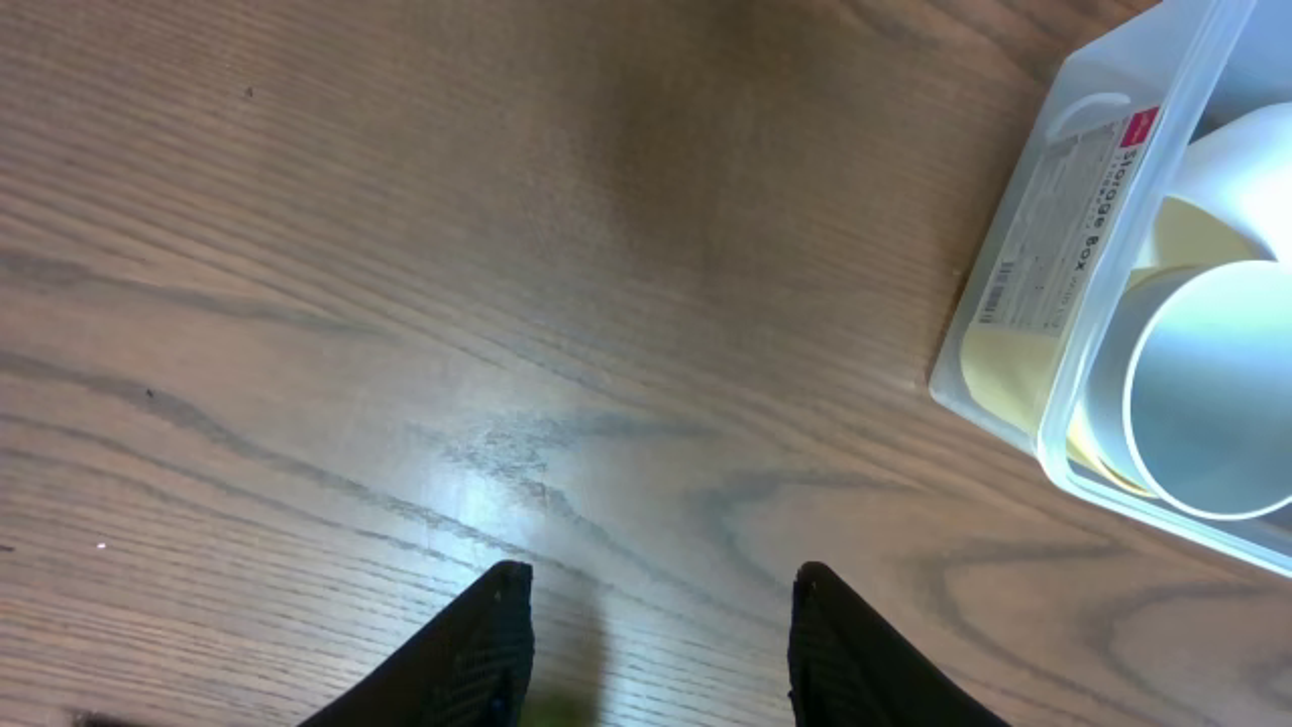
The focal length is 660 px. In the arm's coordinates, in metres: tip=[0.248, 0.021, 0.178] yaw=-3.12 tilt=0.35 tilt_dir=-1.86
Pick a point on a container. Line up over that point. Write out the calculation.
Container: at (1192, 67)
Where the gripper would land: (599, 393)
Gap right in the image ≈ 0.170 m
Gap up in the image ≈ 0.110 m
Image right, in the arm's axes = (cos(yaw), sin(yaw)) = (cos(-3.12), sin(-3.12)) = (-1.000, -0.022)
Image up, in the arm's axes = (-sin(yaw), cos(yaw)) = (0.022, -1.000)
Move = gap right · image right + gap up · image up = 0.170 · (-1.000, -0.022) + 0.110 · (0.022, -1.000) = (-0.168, -0.114) m
New position = tip + move = (0.248, 0.021) + (-0.168, -0.114) = (0.080, -0.093) m
Distance to move = √((-0.168)² + (-0.114)²) = 0.203 m
Already lined up (within 0.02 m)? 0.203 ≥ 0.02, so no
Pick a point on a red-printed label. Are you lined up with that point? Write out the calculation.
Red-printed label: at (1141, 122)
Where the gripper would land: (599, 393)
Gap right in the image ≈ 0.168 m
Gap up in the image ≈ 0.098 m
Image right, in the arm's axes = (cos(yaw), sin(yaw)) = (cos(-3.12), sin(-3.12)) = (-1.000, -0.022)
Image up, in the arm's axes = (-sin(yaw), cos(yaw)) = (0.022, -1.000)
Move = gap right · image right + gap up · image up = 0.168 · (-1.000, -0.022) + 0.098 · (0.022, -1.000) = (-0.166, -0.102) m
New position = tip + move = (0.248, 0.021) + (-0.166, -0.102) = (0.082, -0.081) m
Distance to move = √((-0.166)² + (-0.102)²) = 0.195 m
Lined up (within 0.02 m)? 0.195 ≥ 0.02, so no
